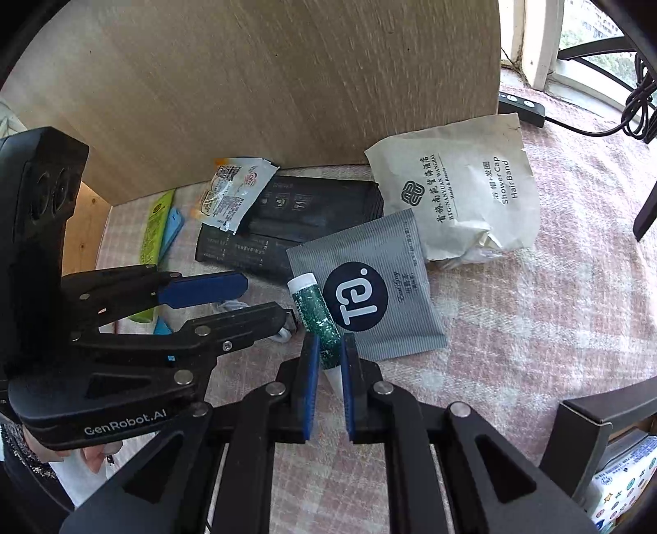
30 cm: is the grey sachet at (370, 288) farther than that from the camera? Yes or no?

no

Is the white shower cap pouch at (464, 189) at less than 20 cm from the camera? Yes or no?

yes

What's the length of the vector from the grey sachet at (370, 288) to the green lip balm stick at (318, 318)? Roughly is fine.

The distance is about 3 cm.

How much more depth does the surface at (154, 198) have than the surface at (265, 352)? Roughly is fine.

Depth difference is 10 cm.

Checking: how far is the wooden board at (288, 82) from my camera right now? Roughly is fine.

Around 11 cm.

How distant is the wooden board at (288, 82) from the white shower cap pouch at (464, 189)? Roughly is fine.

roughly 11 cm

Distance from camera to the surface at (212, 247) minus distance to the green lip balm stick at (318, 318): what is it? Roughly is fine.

The gap is 6 cm.

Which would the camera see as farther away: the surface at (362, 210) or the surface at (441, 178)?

The surface at (362, 210) sits farther back.

